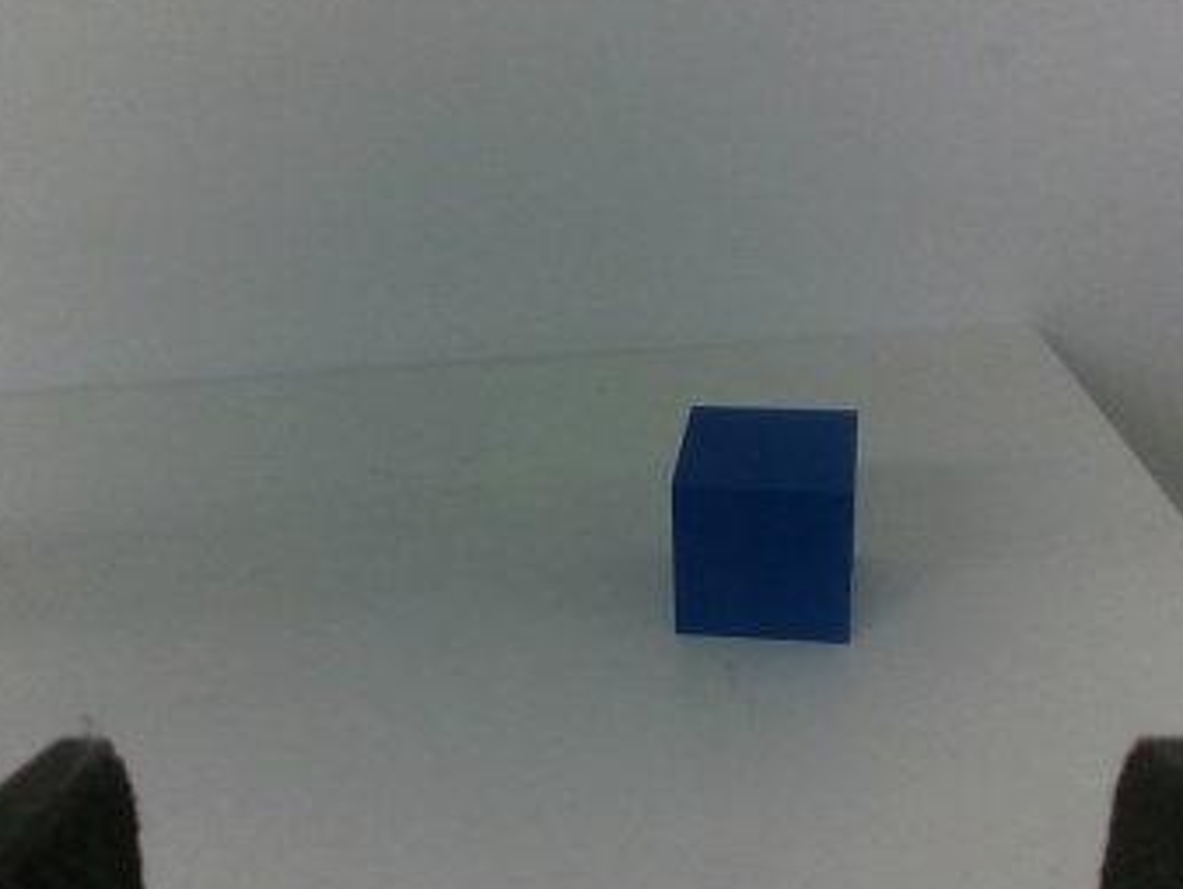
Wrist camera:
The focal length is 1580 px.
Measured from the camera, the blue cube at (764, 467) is 44.8 centimetres away.
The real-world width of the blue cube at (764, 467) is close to 4.9 centimetres.
